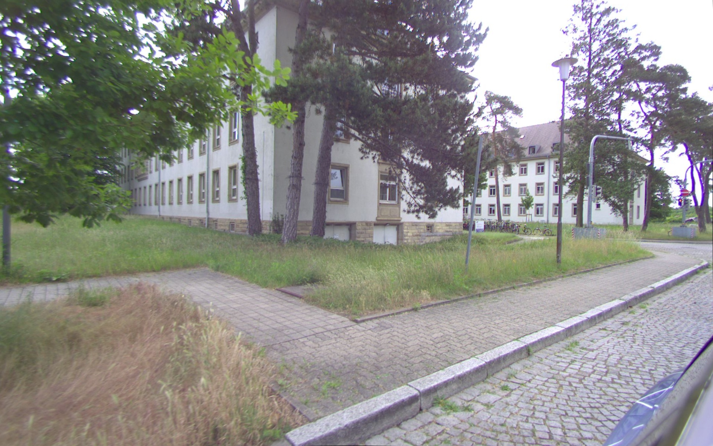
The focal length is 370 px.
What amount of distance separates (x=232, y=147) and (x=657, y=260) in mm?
21175

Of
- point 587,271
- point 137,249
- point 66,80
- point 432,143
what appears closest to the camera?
point 66,80

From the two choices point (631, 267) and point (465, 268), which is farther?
point (631, 267)

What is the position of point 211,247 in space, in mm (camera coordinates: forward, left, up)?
(11756, 4475, -875)

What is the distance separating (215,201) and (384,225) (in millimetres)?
11487

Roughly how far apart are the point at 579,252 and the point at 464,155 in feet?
16.6

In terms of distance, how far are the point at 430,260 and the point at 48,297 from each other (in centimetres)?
663

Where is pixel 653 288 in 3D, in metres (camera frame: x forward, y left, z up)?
(7.86, -6.42, -1.43)

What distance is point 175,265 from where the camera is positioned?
352 inches

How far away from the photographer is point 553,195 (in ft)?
203

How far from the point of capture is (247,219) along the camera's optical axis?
14.9 m

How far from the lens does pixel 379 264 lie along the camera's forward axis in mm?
7860

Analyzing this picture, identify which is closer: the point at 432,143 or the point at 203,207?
the point at 432,143

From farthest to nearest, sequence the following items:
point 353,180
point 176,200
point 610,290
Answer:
point 176,200 → point 353,180 → point 610,290

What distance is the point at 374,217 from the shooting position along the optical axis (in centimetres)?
2307

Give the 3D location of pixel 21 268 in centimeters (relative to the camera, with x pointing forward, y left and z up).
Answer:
(734, 658, -96)

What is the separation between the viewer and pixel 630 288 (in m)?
7.62

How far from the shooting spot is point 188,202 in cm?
2941

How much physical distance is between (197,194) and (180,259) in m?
20.2

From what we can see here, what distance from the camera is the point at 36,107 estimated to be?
269 centimetres

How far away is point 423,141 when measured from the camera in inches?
543

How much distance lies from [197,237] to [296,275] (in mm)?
10137
